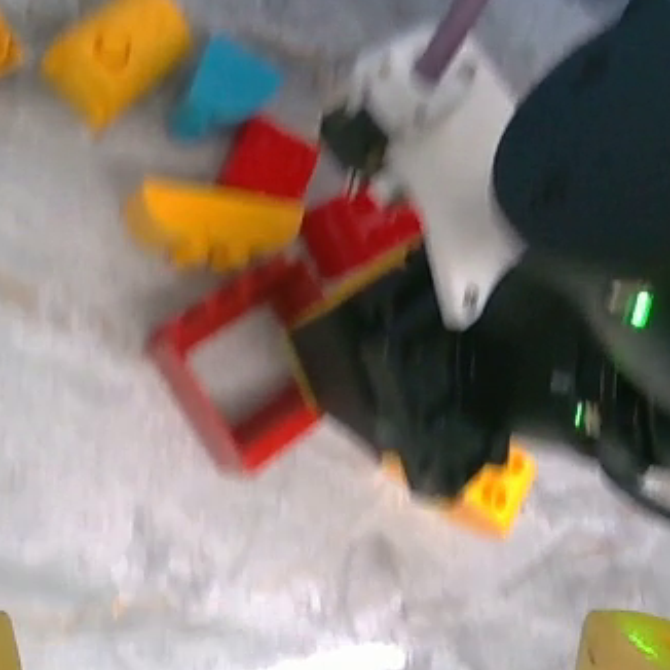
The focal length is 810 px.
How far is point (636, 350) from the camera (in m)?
0.14
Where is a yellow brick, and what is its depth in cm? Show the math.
Pixel: (126, 46)
Opposite edges: (64, 97), (177, 4)
Apparent size = √((177 - 64)² + (97 - 4)²) = 146 px
Physical size ≈ 5.4 cm
Depth = focal length · physical size / apparent size = 810 · 5.4 / 146 = 30.0 cm
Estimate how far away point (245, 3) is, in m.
0.34
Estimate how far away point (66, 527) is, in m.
0.29
